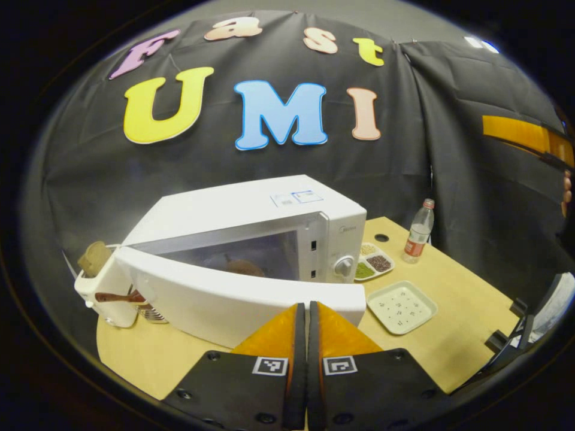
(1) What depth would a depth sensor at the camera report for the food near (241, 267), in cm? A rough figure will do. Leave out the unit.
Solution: 44
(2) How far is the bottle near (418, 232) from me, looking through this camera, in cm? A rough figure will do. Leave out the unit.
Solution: 44
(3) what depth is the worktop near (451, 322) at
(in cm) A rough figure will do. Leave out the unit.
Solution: 25
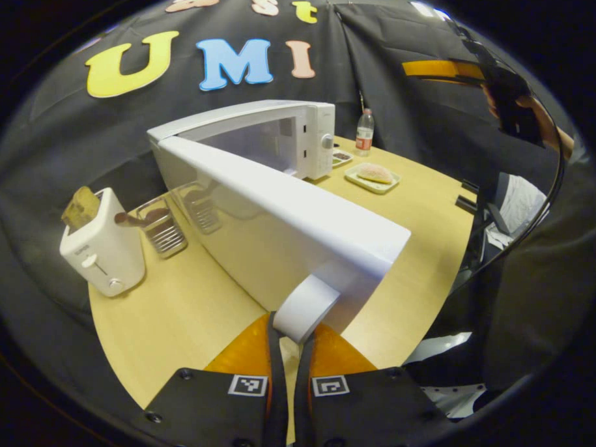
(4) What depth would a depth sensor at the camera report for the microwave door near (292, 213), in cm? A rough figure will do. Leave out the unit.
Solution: 11
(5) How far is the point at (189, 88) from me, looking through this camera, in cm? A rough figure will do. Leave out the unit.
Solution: 52
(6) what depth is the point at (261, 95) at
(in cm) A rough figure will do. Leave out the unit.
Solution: 75
